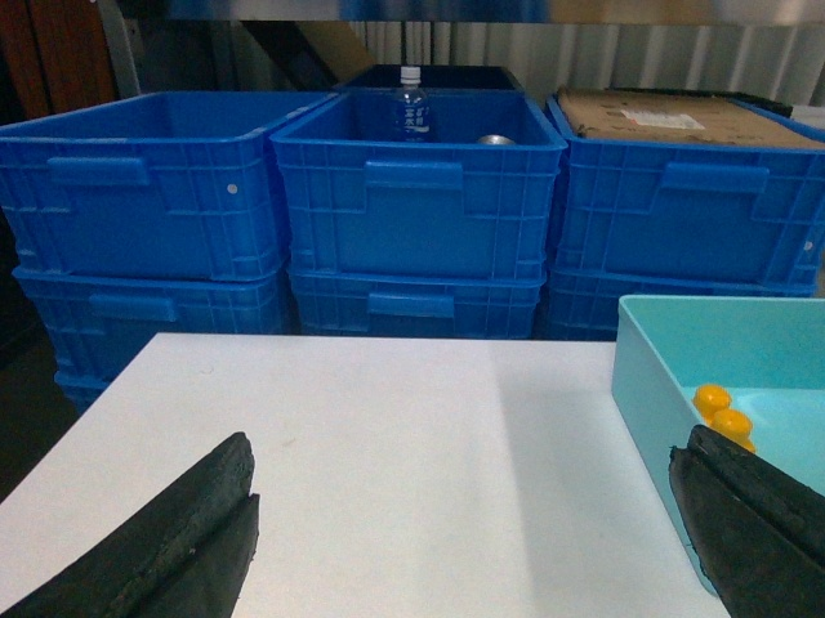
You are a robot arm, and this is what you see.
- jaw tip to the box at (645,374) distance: 36 cm
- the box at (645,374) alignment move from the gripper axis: right: 17 cm, then down: 18 cm
